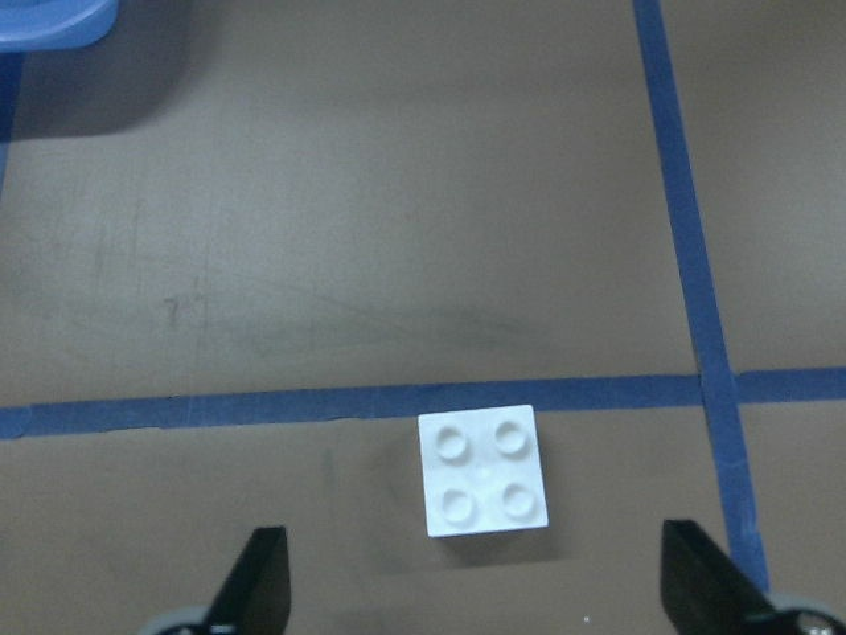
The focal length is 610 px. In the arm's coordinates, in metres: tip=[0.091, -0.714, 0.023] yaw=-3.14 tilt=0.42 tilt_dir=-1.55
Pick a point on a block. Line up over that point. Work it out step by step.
Block: at (483, 468)
Spot straight below the gripper: (469, 541)
Gap right in the picture ~ 0.003 m
Gap up in the picture ~ 0.019 m
Picture right, in the arm's axes = (cos(yaw), sin(yaw)) = (cos(-3.14), sin(-3.14)) = (-1.000, -0.002)
Picture up, in the arm's axes = (-sin(yaw), cos(yaw)) = (0.002, -1.000)
Move = gap right * picture right + gap up * picture up = 0.003 * (-1.000, -0.002) + 0.019 * (0.002, -1.000) = (-0.003, -0.019) m
Target = tip + move = (0.091, -0.714) + (-0.003, -0.019) = (0.088, -0.733) m
Distance to move = sqrt((-0.003)**2 + (-0.019)**2) = 0.019 m
Lined up to begin with (within 0.02 m)? 0.019 < 0.02, so yes
